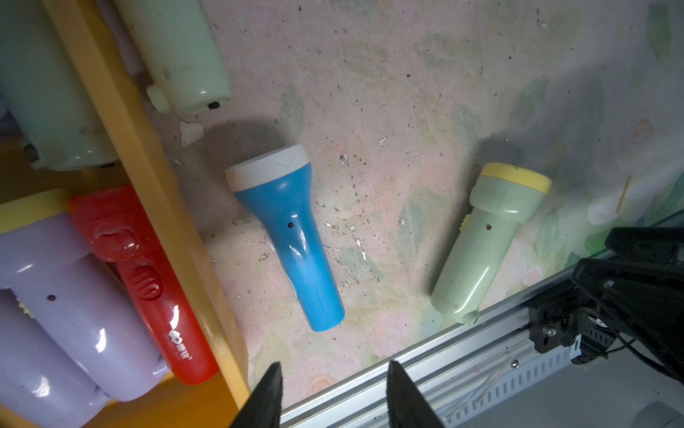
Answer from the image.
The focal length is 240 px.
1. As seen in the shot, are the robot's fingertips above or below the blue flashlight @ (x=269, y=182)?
The robot's fingertips appear below the blue flashlight @ (x=269, y=182) in the shot.
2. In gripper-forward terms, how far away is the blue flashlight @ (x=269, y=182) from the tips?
58 mm forward.
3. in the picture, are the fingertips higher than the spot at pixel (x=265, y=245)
No.
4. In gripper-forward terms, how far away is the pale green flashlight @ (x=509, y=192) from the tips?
105 mm forward.
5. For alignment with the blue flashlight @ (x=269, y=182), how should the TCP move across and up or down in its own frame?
Shift 34 mm left and 52 mm up.
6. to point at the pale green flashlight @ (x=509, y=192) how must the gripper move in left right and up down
Jog 128 mm right and 31 mm up.
